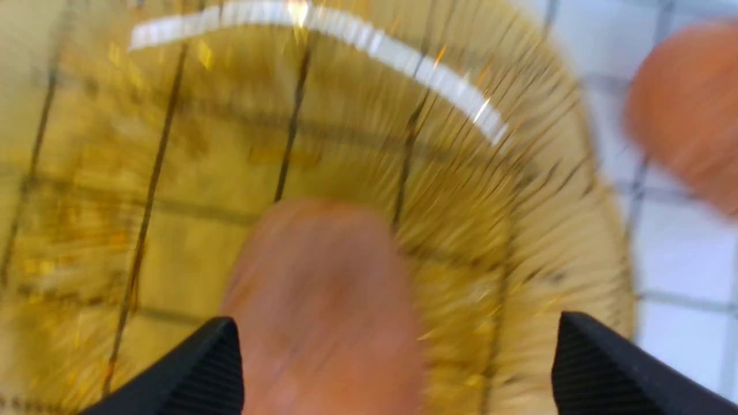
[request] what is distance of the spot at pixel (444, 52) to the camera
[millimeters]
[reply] 216 mm.
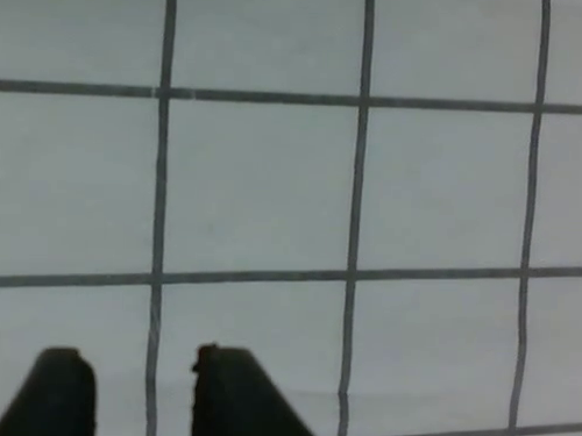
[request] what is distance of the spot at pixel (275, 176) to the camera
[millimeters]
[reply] 239 mm.
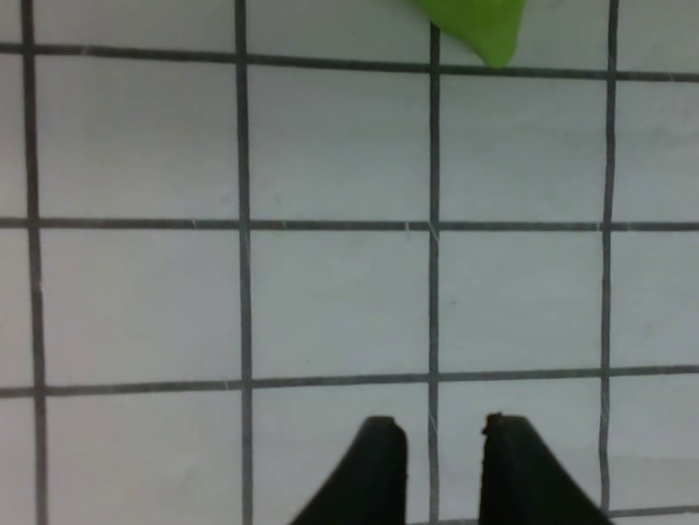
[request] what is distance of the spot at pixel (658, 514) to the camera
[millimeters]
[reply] 226 mm.
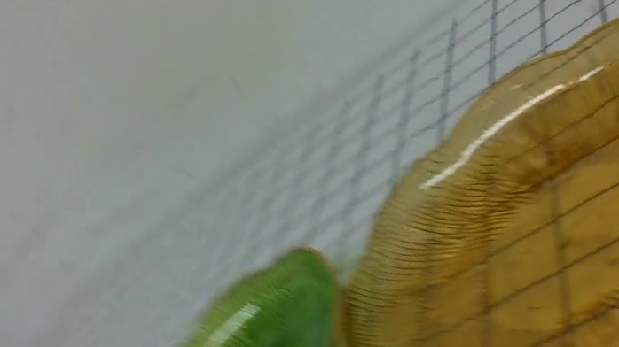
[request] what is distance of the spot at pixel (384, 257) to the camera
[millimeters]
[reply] 469 mm.
